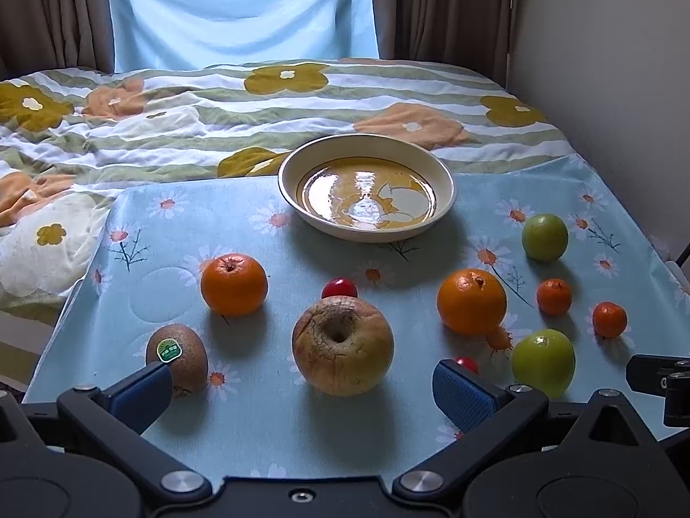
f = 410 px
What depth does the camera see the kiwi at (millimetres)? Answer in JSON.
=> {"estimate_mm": 282}
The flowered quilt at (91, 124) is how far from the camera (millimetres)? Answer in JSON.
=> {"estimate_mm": 1061}
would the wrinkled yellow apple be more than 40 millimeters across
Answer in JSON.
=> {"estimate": true}
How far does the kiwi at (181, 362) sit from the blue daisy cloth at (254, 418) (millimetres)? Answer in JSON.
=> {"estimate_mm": 68}
